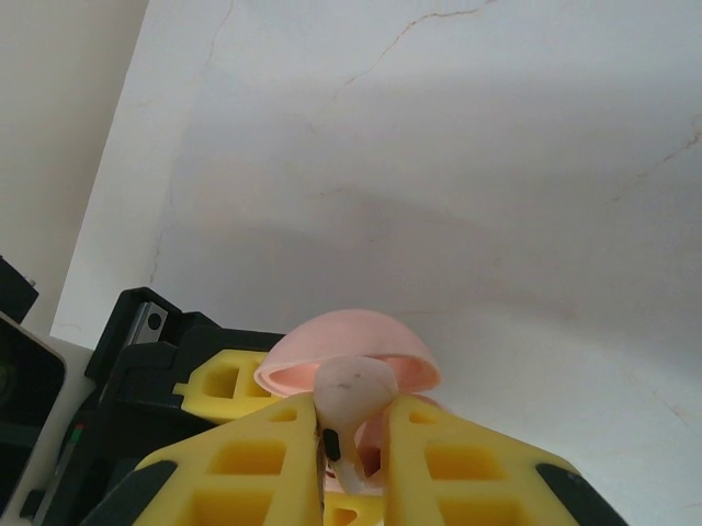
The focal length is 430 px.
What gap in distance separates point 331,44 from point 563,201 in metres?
0.193

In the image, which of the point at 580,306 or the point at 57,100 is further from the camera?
the point at 57,100

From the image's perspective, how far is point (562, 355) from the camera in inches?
6.72

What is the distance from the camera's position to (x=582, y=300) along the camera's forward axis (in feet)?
0.556

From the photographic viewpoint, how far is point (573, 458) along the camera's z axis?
0.532ft

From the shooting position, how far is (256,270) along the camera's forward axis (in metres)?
0.296

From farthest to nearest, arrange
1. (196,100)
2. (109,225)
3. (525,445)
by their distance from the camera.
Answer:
(109,225) > (196,100) > (525,445)

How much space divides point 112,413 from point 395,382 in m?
0.090

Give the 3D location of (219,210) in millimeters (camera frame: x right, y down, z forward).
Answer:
(-101, -41, 336)

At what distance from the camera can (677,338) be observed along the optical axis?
0.490ft

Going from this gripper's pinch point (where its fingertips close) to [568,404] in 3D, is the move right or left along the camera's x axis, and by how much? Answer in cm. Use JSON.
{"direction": "right", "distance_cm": 8.4}

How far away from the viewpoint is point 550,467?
62 mm

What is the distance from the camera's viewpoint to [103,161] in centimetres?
50.7

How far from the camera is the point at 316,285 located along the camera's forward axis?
0.259m

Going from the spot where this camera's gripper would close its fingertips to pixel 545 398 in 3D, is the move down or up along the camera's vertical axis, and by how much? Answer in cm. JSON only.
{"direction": "down", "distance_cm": 2.1}

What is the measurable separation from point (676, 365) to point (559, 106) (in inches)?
4.49

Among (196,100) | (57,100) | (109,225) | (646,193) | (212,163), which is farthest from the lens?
(57,100)

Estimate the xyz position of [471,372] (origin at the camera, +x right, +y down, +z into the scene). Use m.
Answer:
(0.055, 0.049, 0.192)

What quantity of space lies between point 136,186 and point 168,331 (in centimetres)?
33.0

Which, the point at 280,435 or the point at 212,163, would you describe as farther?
the point at 212,163

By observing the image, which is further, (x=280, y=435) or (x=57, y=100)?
(x=57, y=100)

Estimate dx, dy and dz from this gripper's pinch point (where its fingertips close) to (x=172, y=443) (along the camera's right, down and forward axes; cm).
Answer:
(-5.8, 2.5, 4.4)

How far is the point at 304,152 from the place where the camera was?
287mm

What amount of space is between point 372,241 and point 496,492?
7.35 inches

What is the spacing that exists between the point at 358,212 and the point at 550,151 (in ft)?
0.344

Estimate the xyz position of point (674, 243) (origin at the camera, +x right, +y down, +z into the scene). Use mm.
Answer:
(118, -7, 155)

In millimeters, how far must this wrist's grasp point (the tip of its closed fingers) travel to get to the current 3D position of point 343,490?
17
